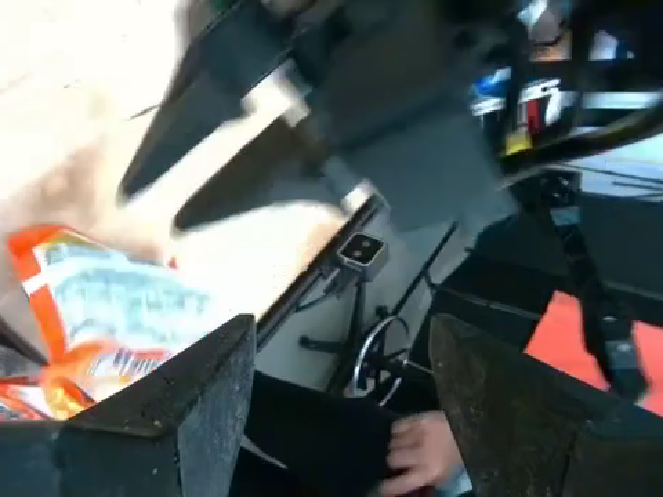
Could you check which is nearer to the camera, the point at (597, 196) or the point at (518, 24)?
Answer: The point at (518, 24).
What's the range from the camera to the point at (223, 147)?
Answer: ~0.37 m.
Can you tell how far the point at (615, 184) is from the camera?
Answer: ~3.12 m.
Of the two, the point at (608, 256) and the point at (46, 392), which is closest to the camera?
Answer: The point at (46, 392).
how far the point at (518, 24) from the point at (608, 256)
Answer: ~3.12 m.
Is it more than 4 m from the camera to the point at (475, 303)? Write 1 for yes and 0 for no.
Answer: 0
